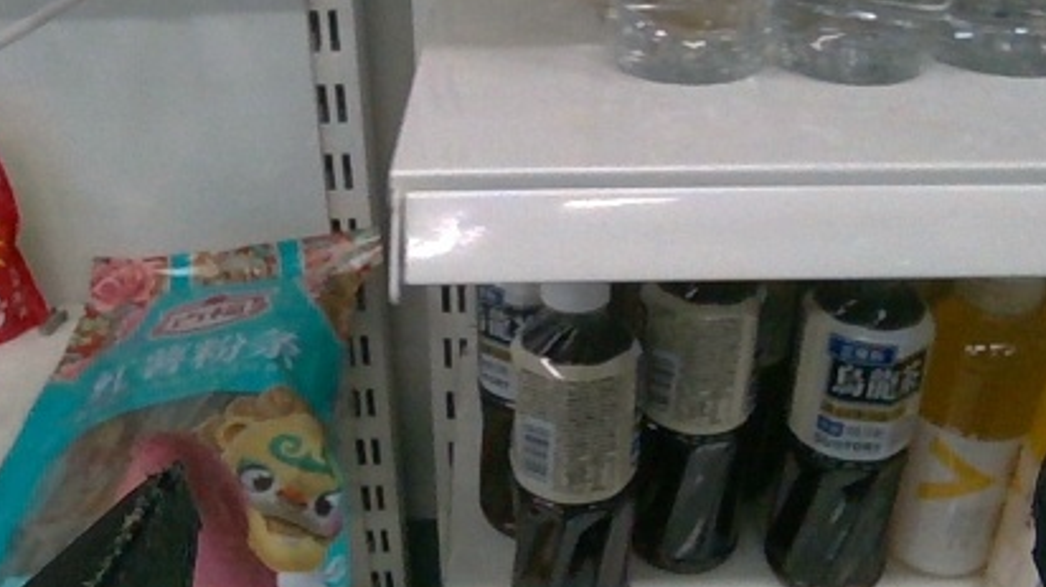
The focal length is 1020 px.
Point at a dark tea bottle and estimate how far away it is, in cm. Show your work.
Pixel: (867, 329)
Edge pixels: (791, 430), (904, 448)
Size in pixels = sqrt((904 - 791)^2 + (448 - 430)^2) = 114 px
True size: about 5.4 cm
Depth = focal length * true size / size in pixels = 1020 * 5.4 / 114 = 48.3 cm
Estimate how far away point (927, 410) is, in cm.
52.1
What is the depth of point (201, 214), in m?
0.708
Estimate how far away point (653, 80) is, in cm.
39.7
